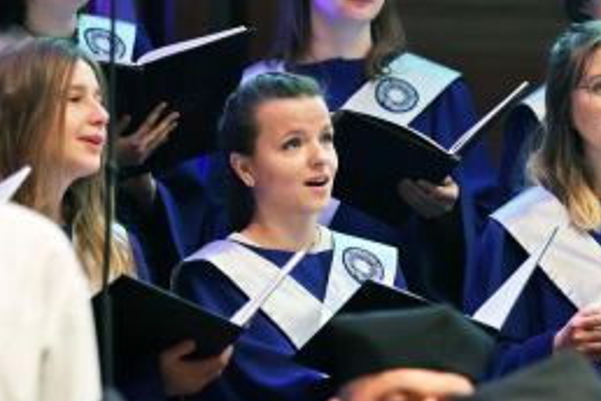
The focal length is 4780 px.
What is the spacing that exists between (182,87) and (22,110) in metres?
0.88

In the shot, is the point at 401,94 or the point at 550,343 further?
the point at 401,94

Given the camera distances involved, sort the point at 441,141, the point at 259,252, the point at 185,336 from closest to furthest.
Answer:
the point at 185,336 < the point at 259,252 < the point at 441,141

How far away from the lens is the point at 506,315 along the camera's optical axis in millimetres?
10571

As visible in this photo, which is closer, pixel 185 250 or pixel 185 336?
pixel 185 336

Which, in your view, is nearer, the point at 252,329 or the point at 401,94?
the point at 252,329

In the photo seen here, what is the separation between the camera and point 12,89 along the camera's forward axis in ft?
33.6

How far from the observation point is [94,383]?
740 cm

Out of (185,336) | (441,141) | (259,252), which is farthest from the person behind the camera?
(441,141)

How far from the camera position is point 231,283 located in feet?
35.5

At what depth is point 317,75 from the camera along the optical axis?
1279 cm

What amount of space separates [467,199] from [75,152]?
2.49 metres

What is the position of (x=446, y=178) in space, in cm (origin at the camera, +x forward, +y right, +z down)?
(1158, 35, -5)

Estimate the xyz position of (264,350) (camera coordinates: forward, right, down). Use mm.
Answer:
(10458, -79, 329)

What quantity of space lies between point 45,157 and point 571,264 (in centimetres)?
161

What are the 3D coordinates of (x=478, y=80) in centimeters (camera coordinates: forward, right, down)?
(1568, 58, -39)

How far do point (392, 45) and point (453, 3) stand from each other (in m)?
2.79

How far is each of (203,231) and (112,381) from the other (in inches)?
116

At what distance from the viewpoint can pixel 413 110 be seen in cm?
1286

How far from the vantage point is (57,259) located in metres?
7.37

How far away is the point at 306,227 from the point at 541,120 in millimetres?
1335

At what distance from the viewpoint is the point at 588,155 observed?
455 inches

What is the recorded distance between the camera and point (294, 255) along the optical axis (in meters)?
11.0
